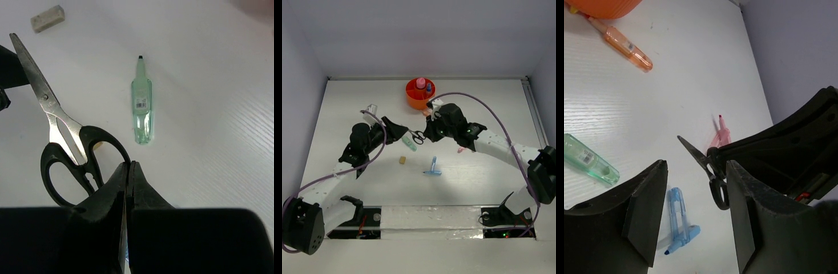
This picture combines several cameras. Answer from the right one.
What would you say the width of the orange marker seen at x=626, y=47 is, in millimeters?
25 mm
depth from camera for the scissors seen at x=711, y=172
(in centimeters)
20.2 cm
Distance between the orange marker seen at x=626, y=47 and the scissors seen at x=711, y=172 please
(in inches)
9.9 in
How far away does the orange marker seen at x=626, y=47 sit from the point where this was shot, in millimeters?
338 mm
